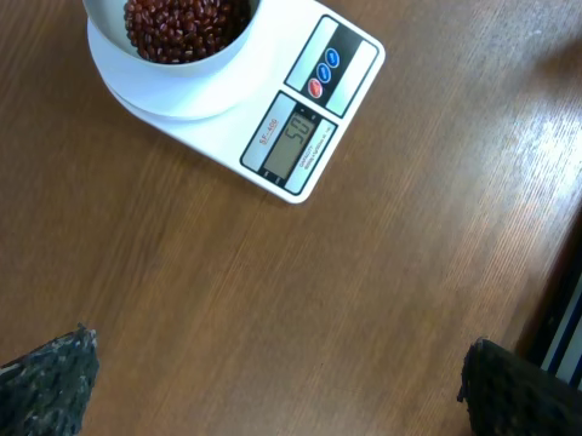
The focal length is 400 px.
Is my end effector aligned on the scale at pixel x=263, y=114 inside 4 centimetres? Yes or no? yes
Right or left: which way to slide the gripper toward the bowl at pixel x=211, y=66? Left, that's it.
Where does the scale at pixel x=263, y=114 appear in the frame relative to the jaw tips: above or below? The scale at pixel x=263, y=114 appears above the jaw tips in the frame.
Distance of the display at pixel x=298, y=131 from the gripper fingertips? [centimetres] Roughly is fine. 25 centimetres away.
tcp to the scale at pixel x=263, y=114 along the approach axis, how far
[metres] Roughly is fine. Close to 0.25 metres.
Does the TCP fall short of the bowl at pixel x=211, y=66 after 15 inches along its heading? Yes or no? no
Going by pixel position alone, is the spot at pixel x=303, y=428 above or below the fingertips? The spot at pixel x=303, y=428 appears below the fingertips in the picture.
